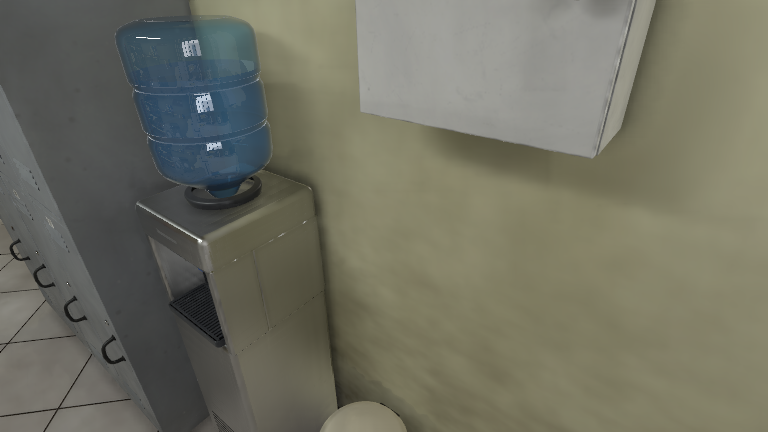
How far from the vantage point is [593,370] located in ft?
2.526

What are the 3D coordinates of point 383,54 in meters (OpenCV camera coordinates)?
(-0.001, -0.235, 0.595)

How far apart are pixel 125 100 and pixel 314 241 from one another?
0.592 meters

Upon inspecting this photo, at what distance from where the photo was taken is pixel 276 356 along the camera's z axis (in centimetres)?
114.0

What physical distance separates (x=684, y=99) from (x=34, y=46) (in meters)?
1.191

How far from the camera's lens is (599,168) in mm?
618

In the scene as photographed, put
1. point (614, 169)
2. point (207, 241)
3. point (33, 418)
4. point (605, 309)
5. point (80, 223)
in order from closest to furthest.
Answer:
point (614, 169) → point (605, 309) → point (207, 241) → point (80, 223) → point (33, 418)

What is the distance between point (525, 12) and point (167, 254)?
3.375ft

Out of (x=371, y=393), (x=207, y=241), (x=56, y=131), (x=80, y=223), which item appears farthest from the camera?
(x=371, y=393)

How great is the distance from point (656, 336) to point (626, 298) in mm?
77

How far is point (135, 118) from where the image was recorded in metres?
1.058

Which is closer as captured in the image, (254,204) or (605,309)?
(605,309)

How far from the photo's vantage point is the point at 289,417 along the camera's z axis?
127.6 centimetres

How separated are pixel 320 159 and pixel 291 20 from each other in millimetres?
313

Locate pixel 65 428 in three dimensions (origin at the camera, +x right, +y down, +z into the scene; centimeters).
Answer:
(-119.8, 79.9, 153.6)

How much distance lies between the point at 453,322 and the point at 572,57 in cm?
66.0

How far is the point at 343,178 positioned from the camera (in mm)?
986

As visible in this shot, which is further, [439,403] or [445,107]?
[439,403]

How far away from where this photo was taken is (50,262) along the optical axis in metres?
1.429

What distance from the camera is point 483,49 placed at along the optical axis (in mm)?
503

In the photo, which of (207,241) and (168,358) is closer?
(207,241)

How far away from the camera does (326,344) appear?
1.321 metres

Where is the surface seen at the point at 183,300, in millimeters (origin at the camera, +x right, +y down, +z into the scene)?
(-557, 235, 1135)
